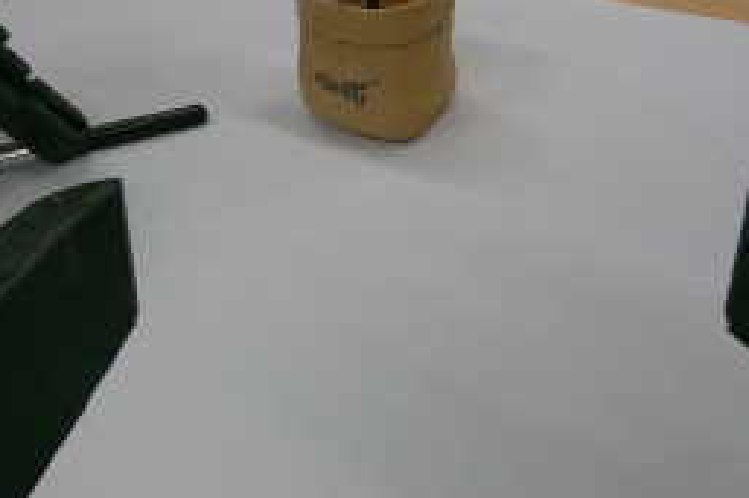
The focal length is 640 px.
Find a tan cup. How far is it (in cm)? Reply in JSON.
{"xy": [374, 50], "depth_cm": 29.6}
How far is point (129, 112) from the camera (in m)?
0.382
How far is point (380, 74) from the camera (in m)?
0.303
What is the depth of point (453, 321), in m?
0.241
